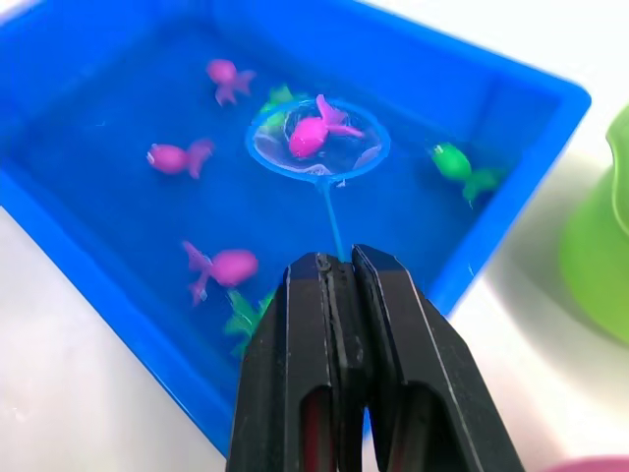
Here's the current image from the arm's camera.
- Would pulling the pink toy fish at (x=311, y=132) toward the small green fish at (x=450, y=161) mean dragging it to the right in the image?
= yes
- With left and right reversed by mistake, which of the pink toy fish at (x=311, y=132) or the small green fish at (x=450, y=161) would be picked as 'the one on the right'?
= the pink toy fish
